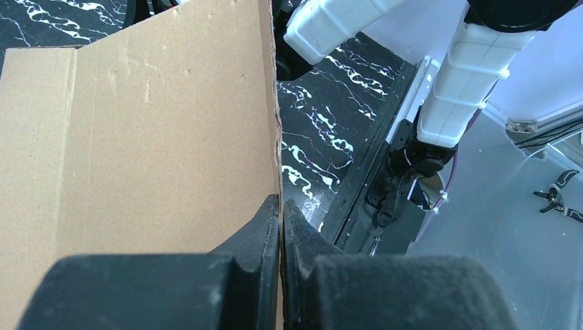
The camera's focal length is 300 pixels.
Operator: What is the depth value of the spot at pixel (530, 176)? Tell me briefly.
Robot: Somewhere near 0.650 m.
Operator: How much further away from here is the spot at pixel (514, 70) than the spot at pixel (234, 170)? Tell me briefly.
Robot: 0.413 m, approximately.
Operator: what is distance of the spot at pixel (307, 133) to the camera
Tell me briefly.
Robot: 0.536 m from the camera.
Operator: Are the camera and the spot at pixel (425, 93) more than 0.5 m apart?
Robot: yep
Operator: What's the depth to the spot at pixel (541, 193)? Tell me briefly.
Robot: Roughly 0.636 m.
